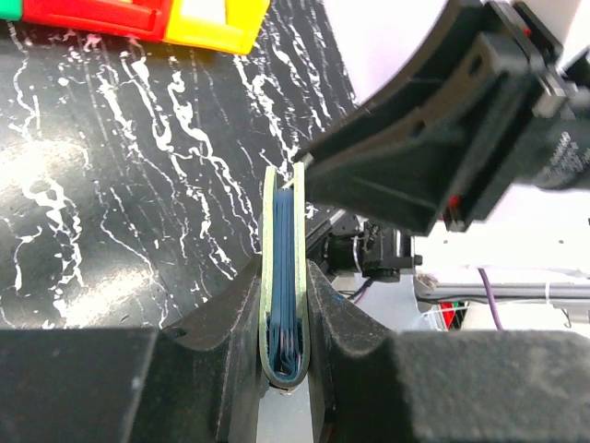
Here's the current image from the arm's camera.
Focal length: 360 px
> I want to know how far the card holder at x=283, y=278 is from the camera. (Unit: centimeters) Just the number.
11
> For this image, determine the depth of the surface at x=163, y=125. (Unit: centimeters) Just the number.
38
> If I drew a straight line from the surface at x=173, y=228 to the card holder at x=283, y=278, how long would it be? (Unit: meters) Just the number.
0.29
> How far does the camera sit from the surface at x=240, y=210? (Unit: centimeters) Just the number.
45
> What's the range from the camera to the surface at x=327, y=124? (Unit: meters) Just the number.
0.62
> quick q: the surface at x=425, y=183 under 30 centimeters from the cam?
yes
